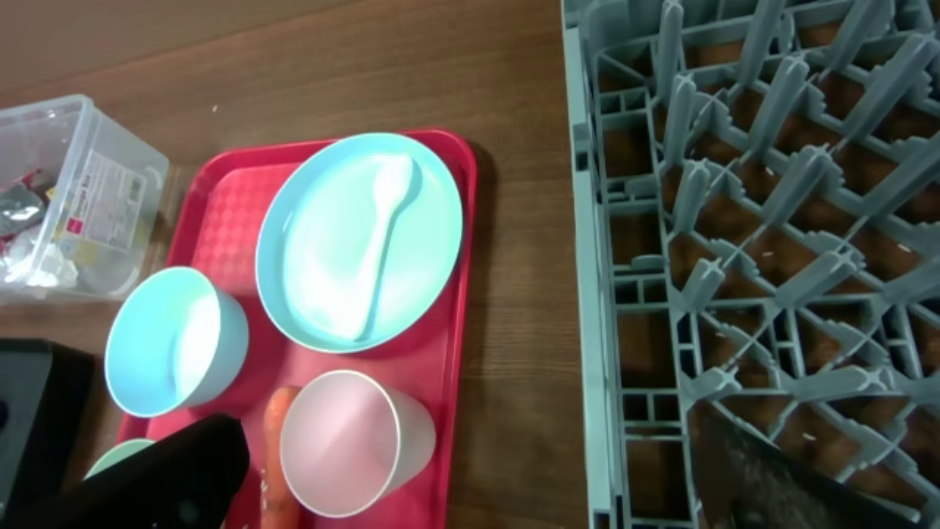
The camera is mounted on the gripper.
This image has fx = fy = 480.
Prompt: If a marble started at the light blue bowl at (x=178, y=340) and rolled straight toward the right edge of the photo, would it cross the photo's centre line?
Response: yes

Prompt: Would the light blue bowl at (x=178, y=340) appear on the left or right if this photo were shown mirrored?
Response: right

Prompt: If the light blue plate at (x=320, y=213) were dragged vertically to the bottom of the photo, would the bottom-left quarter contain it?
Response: yes

